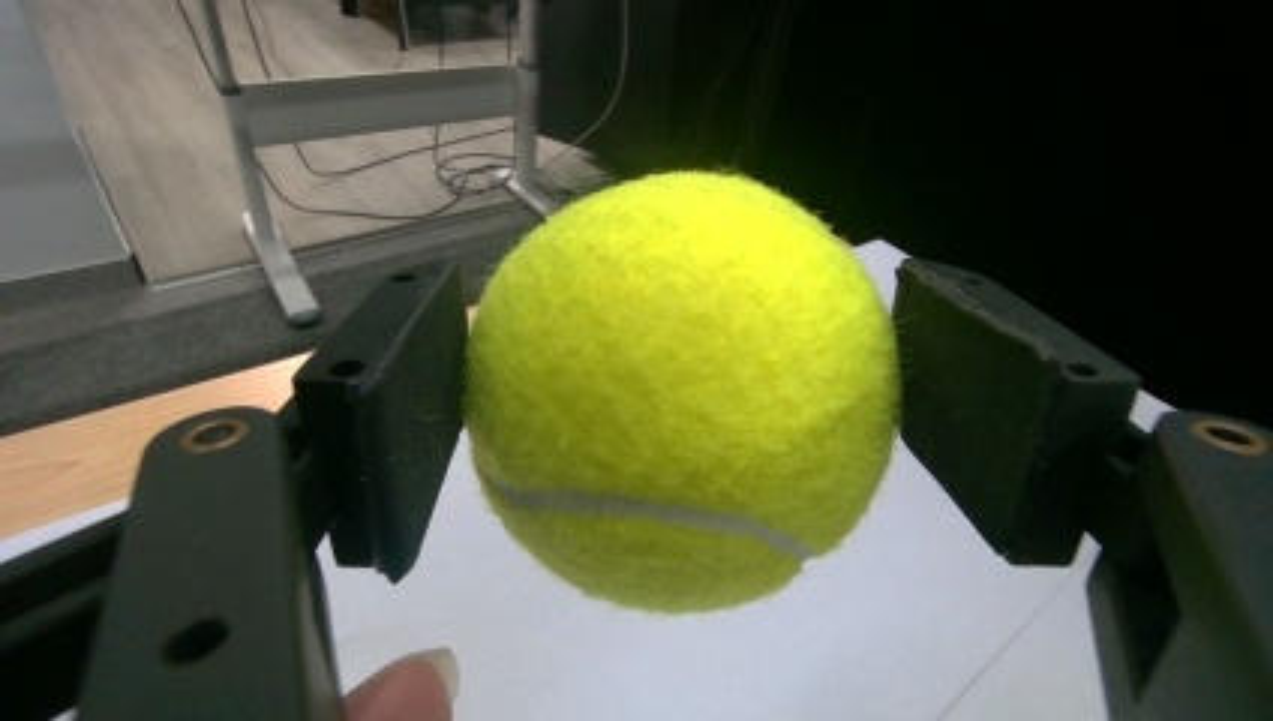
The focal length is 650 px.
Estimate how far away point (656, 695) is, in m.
0.278
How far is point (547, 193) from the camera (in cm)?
216.7
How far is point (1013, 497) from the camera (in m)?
0.079
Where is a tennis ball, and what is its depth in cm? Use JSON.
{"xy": [683, 389], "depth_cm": 6.8}
